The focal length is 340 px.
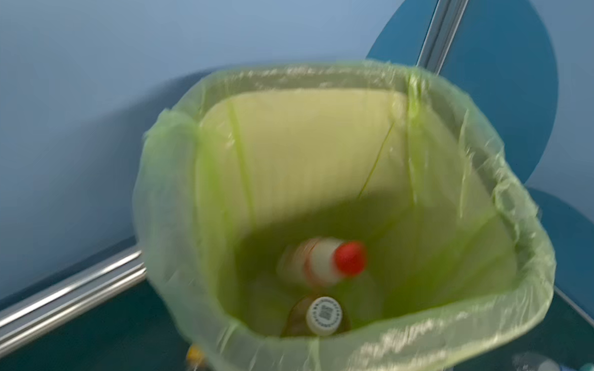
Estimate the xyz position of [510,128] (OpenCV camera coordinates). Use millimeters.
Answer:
(365, -90, 529)

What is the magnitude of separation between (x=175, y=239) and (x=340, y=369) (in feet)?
0.356

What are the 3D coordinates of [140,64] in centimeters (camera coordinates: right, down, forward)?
(-13.3, -9.7, 32.5)

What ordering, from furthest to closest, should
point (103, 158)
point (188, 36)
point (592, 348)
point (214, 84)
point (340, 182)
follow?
1. point (592, 348)
2. point (340, 182)
3. point (103, 158)
4. point (188, 36)
5. point (214, 84)

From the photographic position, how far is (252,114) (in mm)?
312

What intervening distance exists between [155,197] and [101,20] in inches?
6.33

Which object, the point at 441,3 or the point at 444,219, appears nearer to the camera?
the point at 444,219

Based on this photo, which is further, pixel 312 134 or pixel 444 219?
pixel 312 134

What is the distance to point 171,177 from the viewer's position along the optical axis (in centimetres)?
21.3

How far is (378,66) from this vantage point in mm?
316

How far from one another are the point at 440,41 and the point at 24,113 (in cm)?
55.1

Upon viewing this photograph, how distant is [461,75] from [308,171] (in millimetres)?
375

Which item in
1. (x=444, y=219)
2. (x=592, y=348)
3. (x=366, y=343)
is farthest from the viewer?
(x=592, y=348)

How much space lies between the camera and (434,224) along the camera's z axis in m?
0.326

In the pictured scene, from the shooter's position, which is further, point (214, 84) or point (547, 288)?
point (214, 84)

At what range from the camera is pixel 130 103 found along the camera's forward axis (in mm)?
341

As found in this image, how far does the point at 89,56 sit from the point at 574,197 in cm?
64.7

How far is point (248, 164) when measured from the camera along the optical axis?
34.3cm

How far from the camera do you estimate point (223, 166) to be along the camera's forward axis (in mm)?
316

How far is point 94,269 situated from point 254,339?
1.055ft

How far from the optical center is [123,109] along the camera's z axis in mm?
342

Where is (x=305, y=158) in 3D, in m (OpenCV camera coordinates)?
(0.011, -0.025, 0.364)

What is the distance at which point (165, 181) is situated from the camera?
0.693 feet
